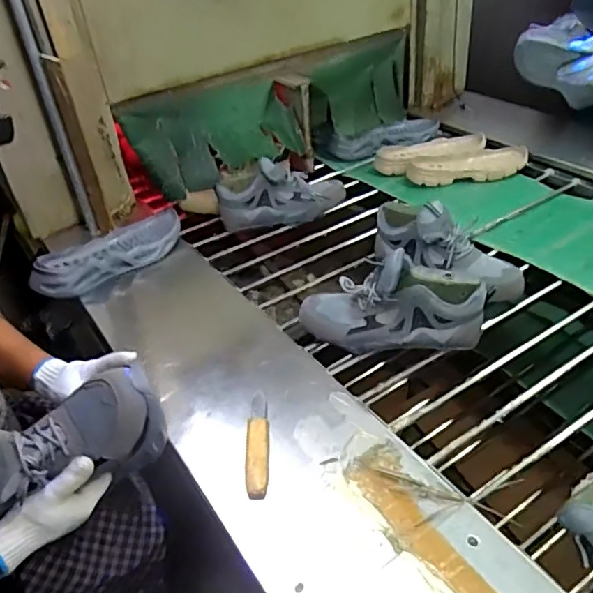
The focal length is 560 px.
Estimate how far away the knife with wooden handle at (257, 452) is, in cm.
72.1
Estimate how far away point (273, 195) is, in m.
1.204
